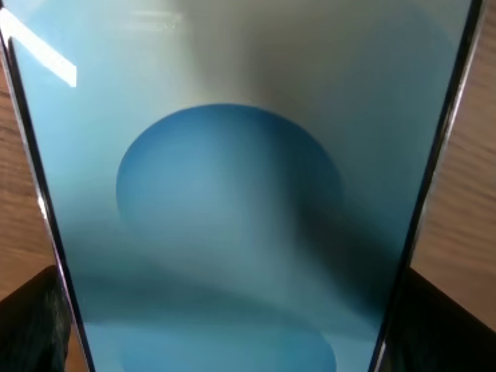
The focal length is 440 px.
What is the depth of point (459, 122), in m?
0.10
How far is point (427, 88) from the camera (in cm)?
7.0
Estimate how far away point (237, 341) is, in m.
0.10
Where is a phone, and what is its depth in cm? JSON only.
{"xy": [238, 50], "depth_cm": 6.8}
